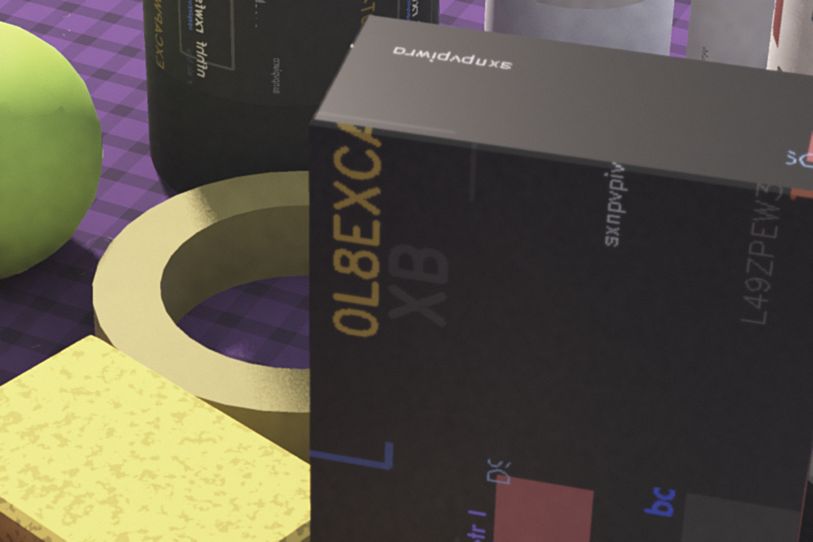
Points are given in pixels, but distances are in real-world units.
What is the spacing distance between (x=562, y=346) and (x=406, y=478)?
0.045 meters

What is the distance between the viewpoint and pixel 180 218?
26.67 inches

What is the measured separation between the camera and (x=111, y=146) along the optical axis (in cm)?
75.3

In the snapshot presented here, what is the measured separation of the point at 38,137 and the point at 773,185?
0.983ft

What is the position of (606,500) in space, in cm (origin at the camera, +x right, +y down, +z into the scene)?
(3.7, 4.2, 44.7)

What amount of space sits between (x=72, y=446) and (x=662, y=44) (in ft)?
0.919

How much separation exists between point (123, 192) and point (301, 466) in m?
0.189

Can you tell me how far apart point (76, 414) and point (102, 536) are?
4.5 cm

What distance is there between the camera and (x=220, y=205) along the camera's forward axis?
68.3cm

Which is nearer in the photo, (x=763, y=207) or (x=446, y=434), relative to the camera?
(x=763, y=207)

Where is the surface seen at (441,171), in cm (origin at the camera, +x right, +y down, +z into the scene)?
(0.6, -1.7, 41.5)

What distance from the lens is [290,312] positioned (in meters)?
0.683

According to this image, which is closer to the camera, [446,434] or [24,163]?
[446,434]

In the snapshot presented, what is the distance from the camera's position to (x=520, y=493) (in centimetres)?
45.1

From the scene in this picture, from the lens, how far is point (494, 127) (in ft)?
1.363

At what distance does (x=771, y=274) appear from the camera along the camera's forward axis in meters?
0.411

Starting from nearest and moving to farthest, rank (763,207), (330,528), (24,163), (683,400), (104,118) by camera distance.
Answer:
(763,207)
(683,400)
(330,528)
(24,163)
(104,118)

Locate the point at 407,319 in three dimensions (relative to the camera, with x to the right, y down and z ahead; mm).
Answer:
(0, 9, 435)

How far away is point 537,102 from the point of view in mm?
422

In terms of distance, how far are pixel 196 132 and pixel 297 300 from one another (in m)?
0.063

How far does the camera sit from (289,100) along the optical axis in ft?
2.284

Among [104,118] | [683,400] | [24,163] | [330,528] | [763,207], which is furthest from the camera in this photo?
[104,118]

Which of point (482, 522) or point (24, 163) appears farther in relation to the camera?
point (24, 163)
